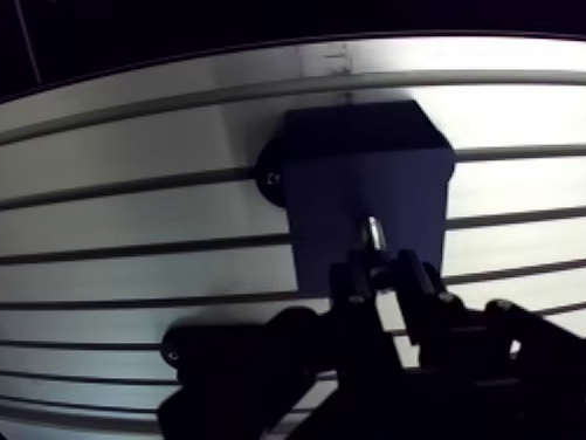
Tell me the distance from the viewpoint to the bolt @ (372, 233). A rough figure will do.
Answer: 20 centimeters.
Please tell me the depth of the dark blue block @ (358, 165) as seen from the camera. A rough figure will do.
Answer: 19 centimeters.
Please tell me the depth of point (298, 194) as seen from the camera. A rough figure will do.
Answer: 20 centimeters.
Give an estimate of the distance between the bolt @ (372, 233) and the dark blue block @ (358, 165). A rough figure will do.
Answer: 3 centimeters.
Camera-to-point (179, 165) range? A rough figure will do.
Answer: 27 centimeters.
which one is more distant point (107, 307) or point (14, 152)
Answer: Point (107, 307).
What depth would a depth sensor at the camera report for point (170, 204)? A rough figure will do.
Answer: 28 centimeters.
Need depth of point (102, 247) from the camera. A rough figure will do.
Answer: 30 centimeters.
